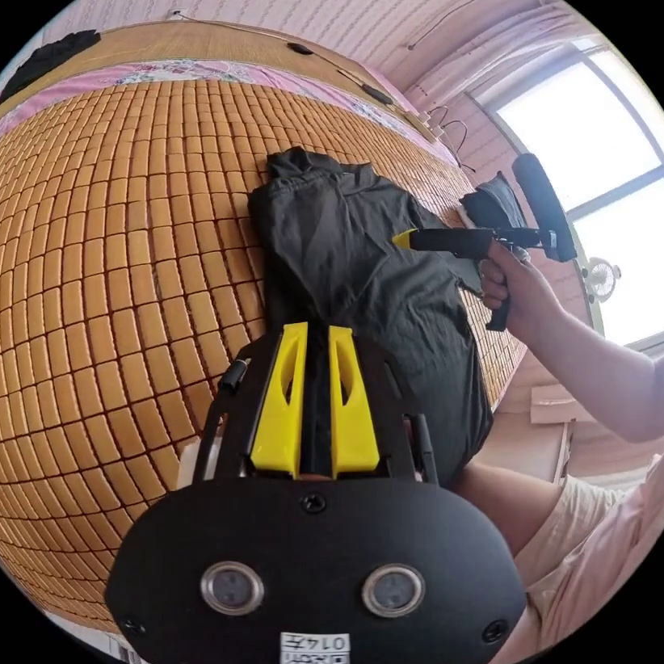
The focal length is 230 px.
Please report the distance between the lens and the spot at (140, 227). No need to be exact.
0.17 m

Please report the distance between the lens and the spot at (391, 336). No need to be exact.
0.30 m

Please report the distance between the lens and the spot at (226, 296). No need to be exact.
0.21 m

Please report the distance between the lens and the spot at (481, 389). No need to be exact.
0.42 m

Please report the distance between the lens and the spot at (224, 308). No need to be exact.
0.20 m

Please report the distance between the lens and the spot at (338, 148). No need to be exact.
0.37 m

